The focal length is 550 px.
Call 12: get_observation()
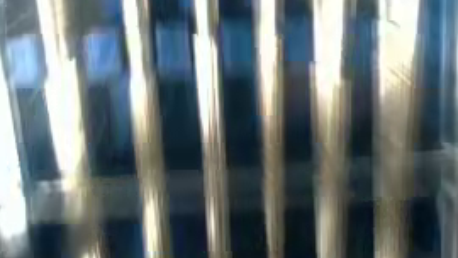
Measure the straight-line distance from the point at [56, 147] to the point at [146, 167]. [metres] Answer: Approx. 0.019m.
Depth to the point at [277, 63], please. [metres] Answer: Approx. 0.110m.
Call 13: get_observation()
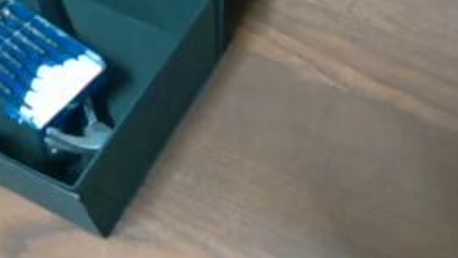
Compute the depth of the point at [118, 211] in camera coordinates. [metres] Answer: Approx. 0.387m.
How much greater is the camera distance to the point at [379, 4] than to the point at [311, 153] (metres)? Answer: Approx. 0.078m.
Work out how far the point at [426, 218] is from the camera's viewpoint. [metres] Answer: Approx. 0.397m.
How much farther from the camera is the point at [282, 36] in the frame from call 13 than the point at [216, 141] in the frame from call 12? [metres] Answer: 0.365m.
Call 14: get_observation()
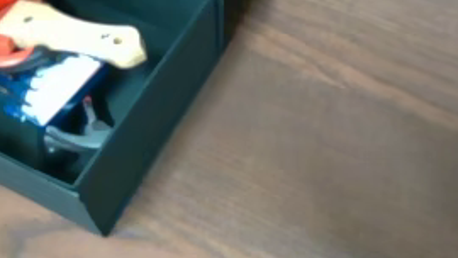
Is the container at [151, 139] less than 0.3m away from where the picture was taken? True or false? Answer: False.
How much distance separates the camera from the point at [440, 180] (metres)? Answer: Approx. 0.411m.
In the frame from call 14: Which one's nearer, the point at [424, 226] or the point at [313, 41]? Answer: The point at [424, 226].
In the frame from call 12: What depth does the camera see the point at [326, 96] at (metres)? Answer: Approx. 0.112m.
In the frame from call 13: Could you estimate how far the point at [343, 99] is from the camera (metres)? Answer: Approx. 0.448m.
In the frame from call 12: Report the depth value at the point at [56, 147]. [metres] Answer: Approx. 0.116m.
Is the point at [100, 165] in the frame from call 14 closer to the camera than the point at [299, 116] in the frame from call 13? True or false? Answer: True.
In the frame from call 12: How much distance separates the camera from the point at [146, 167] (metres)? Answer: Approx. 0.116m.
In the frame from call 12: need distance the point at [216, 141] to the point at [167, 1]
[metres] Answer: Approx. 0.030m.
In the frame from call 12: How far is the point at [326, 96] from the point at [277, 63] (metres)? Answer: Approx. 0.012m.
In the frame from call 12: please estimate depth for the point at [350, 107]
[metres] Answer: Approx. 0.112m.
